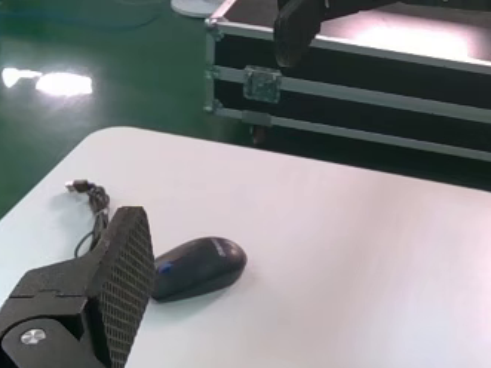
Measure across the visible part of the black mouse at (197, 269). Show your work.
True span: about 5.1 cm
Edge pixels: (191, 242), (203, 292)
Apparent span = sqrt((203 - 191)^2 + (292 - 242)^2) = 51 px
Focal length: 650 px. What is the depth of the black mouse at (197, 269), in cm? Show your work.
Distance = focal length * true span / apparent span = 650 * 5.1 / 51 = 65.0 cm
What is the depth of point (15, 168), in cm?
214.7
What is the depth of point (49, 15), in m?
3.248
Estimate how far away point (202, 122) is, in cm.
248.0
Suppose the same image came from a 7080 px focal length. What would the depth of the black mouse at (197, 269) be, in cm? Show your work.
Distance = focal length * true span / apparent span = 7080 * 5.1 / 51 = 708.0 cm
